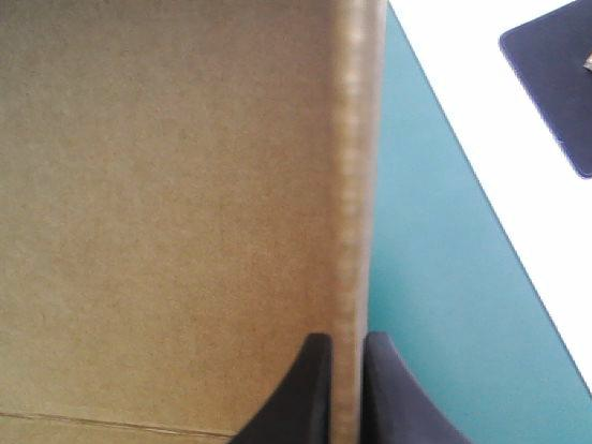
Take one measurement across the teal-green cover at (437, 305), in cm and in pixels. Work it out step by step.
Actual size ≈ 10.4 cm
Edge pixels: (388, 331), (519, 263)
Size in the image = √((519 − 388)² + (331 − 263)²) = 148 px
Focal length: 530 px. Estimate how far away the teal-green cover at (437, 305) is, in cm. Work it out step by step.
Distance from the camera = focal length × actual size ÷ size in the image = 530 × 10.4 ÷ 148 = 37.2 cm
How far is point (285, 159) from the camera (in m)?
0.156
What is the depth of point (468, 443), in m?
0.078
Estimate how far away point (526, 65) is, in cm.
63.2
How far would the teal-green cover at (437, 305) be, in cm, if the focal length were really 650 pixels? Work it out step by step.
Distance from the camera = focal length × actual size ÷ size in the image = 650 × 10.4 ÷ 148 = 45.7 cm
